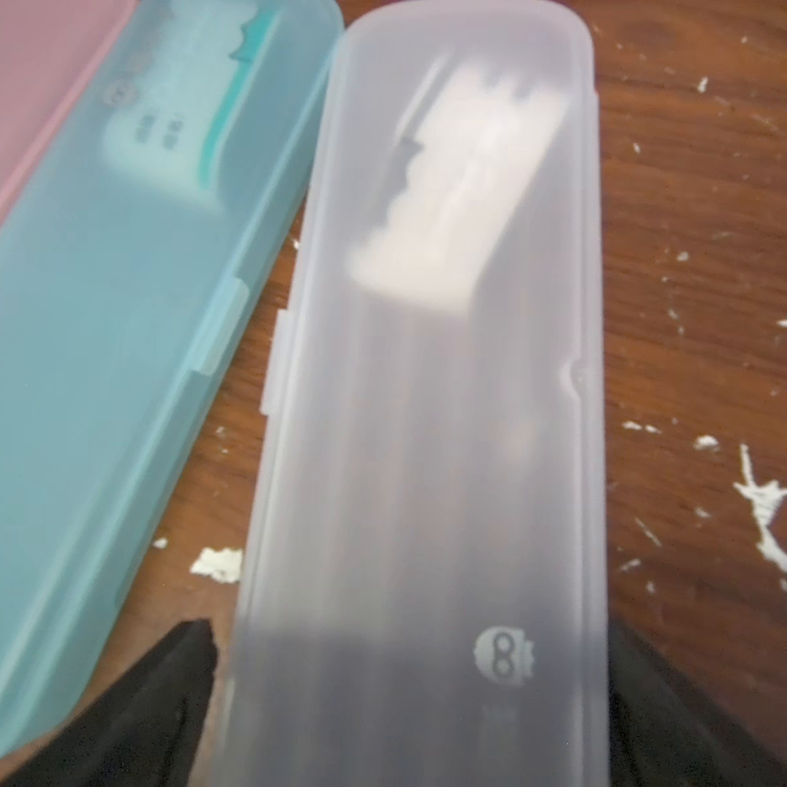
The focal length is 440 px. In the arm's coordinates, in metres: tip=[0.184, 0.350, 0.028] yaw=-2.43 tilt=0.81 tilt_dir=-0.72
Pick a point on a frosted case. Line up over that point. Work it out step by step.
Frosted case: at (420, 663)
Spot straight below the gripper: (379, 646)
Gap right in the picture ≈ 0.009 m
Gap up in the picture ≈ -0.003 m
Picture right, in the arm's axes = (cos(yaw), sin(yaw)) = (cos(-2.43), sin(-2.43)) = (-0.757, -0.653)
Picture up, in the arm's axes = (-sin(yaw), cos(yaw)) = (0.653, -0.757)
Move = gap right × picture right + gap up × picture up = 0.009 × (-0.757, -0.653) + (-0.003) × (0.653, -0.757) = (-0.009, -0.004) m
Target = tip + move = (0.184, 0.350) + (-0.009, -0.004) = (0.175, 0.346) m
Distance to move = √((-0.009)² + (-0.004)²) = 0.010 m
Lined up before moving (within 0.02 m)? 0.010 < 0.02, so yes
